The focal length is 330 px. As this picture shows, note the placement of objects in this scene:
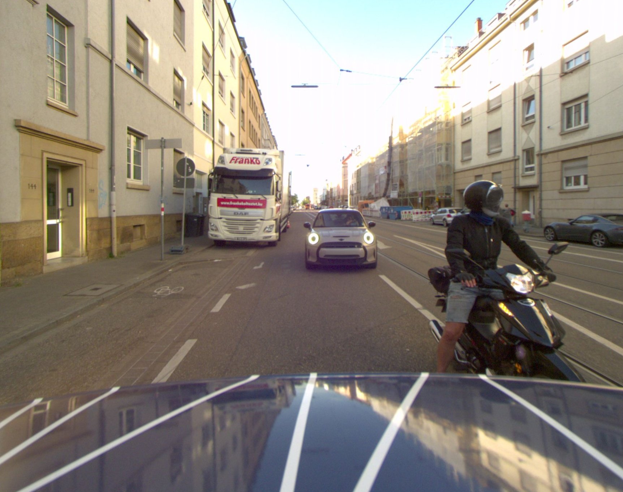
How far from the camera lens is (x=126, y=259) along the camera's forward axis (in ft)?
31.5

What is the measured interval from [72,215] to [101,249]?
4.21 ft

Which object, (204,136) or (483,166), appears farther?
(483,166)

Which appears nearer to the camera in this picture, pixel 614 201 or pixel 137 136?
pixel 137 136

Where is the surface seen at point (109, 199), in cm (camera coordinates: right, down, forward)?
(-550, -130, 892)

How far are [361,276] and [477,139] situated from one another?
79.9 ft

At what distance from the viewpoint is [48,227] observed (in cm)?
760

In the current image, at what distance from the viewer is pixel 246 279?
302 inches

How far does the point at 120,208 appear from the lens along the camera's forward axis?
9.67m

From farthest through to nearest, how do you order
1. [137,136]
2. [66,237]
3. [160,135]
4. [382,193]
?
[382,193] → [160,135] → [137,136] → [66,237]

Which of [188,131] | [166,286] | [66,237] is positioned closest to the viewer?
[166,286]

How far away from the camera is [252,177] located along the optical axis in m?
11.4

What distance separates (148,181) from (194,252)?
2978 millimetres

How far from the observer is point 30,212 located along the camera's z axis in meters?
6.44

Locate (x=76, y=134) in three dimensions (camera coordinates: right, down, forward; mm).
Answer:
(-5605, -2670, 7643)

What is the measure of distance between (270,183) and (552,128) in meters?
17.6

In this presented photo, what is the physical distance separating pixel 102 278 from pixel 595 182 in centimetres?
2092

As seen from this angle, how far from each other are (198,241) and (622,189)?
19227mm

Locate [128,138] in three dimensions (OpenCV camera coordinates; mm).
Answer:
(-5816, -3437, 10228)

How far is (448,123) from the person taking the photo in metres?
29.9

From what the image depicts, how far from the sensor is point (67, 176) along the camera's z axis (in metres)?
7.68

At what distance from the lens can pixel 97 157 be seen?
27.7 ft

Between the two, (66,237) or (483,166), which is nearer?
(66,237)
